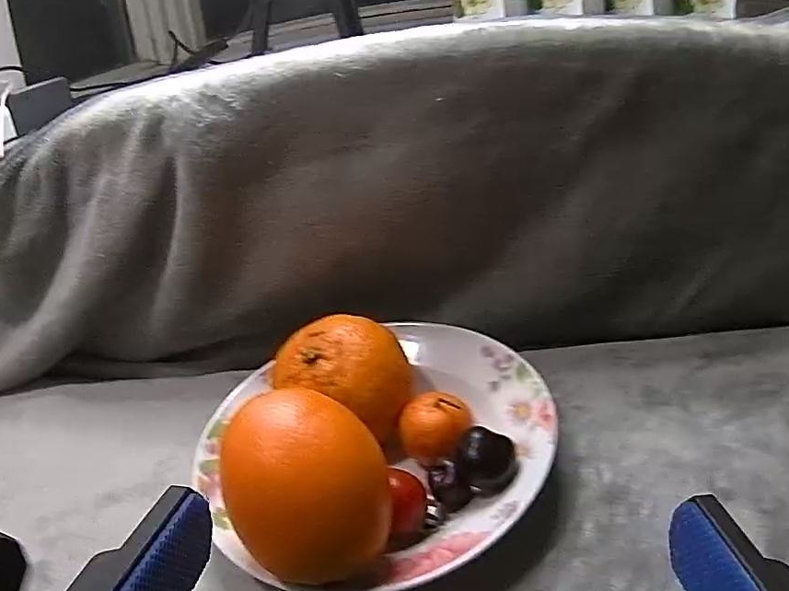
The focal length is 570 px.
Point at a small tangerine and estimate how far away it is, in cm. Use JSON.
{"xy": [433, 425], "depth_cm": 26.8}
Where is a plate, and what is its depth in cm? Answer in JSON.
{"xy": [525, 400], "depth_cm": 28.3}
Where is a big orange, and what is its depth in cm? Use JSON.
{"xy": [304, 488], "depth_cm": 18.8}
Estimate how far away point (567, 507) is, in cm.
25.3
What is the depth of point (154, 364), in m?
0.397
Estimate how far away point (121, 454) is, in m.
0.321
